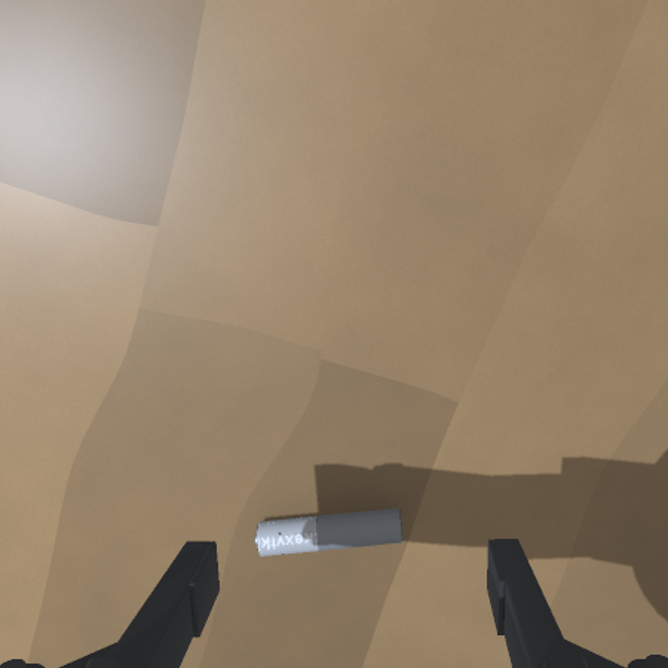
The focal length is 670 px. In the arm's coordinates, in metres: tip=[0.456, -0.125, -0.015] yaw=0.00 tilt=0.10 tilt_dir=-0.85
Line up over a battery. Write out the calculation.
Battery: at (328, 532)
Spot straight below the gripper: (351, 456)
Error right in the picture ~ -0.007 m
Error up in the picture ~ -0.020 m
Picture right, in the arm's axes = (cos(yaw), sin(yaw)) = (cos(0.00), sin(0.00)) = (1.000, 0.000)
Picture up, in the arm's axes = (-sin(yaw), cos(yaw)) = (0.000, 1.000)
Move = error right * picture right + error up * picture up = -0.007 * (1.000, 0.000) + (-0.020) * (0.000, 1.000) = (-0.007, -0.020) m
New position = tip + move = (0.456, -0.125) + (-0.007, -0.020) = (0.449, -0.145) m
Length of the move = sqrt((-0.007)**2 + (-0.020)**2) = 0.021 m
Lined up before moving (within 0.02 m)? 0.021 >= 0.02, so no
